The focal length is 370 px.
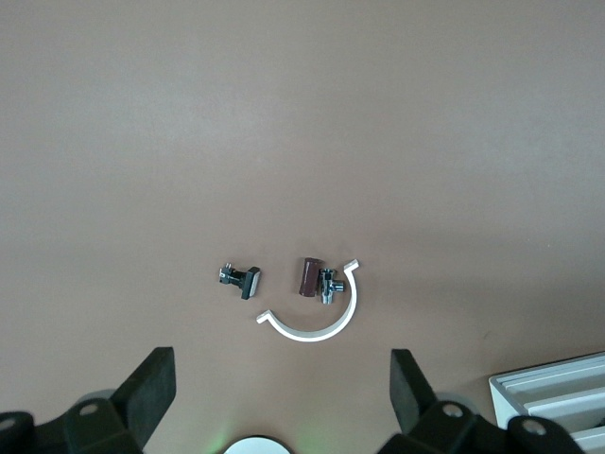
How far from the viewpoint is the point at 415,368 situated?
0.131m

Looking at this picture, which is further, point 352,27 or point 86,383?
point 86,383

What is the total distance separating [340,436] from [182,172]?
557mm

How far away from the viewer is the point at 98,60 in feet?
1.898

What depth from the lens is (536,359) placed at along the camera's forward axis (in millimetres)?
650

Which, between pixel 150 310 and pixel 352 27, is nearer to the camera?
pixel 352 27

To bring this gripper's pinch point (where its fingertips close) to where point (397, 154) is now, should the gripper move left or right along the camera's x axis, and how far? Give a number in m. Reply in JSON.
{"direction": "right", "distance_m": 0.160}

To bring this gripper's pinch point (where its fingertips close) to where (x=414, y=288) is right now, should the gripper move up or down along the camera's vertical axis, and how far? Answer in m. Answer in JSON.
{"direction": "down", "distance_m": 0.036}

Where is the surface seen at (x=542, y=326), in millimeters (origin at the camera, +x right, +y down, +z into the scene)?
(416, 168, 639)

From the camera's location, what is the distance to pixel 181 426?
0.686m

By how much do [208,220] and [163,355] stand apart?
49.4cm

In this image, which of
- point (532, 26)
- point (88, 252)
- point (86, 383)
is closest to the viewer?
point (532, 26)

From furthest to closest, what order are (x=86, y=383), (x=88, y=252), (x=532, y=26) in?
(x=86, y=383) > (x=88, y=252) > (x=532, y=26)

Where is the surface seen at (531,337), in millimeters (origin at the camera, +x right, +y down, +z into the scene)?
(400, 188, 642)

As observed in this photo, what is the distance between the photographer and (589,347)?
644 mm

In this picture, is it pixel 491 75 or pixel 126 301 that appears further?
pixel 126 301

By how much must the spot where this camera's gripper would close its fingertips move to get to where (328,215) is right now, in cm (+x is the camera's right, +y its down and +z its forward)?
(4.9, -8.9, 44.9)

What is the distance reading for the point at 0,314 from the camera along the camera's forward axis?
655 mm

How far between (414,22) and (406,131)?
0.165 metres

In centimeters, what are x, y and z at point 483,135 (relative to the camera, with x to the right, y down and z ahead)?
(28.7, -15.3, 58.6)

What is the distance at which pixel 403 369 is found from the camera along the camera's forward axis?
0.425 ft

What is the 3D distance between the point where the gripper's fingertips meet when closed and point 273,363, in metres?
0.529

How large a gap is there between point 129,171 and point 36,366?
0.410 metres

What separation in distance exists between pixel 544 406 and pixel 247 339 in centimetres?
49.0

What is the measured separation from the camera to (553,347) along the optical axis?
0.645 metres

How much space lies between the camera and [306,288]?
2.007ft

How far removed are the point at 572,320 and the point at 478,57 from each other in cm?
47.5
